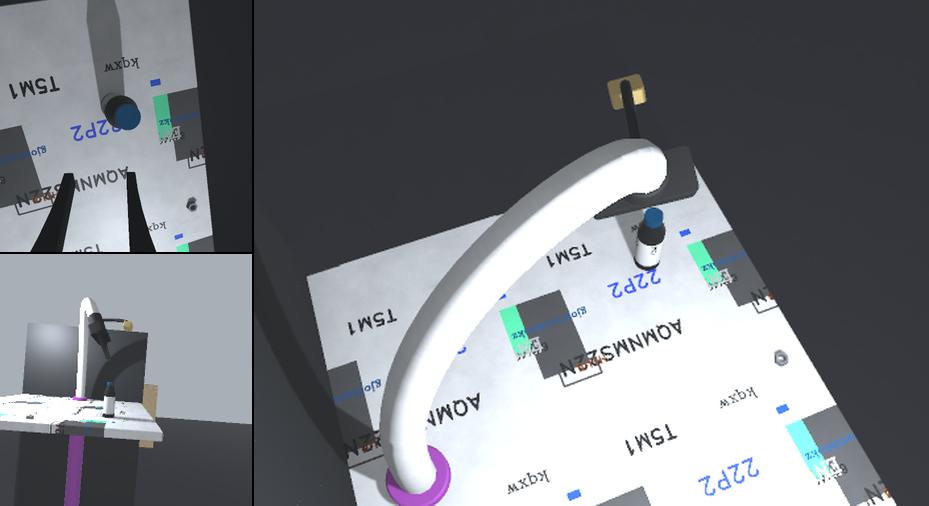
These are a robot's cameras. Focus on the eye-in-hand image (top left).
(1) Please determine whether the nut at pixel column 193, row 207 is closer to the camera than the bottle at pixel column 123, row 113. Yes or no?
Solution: No
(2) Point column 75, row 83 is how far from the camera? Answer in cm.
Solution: 34.1 cm
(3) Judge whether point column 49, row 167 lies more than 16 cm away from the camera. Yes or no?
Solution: Yes
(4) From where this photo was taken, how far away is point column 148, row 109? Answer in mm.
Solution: 376 mm
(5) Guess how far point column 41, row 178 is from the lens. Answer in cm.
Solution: 36.3 cm
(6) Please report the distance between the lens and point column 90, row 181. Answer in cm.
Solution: 38.3 cm
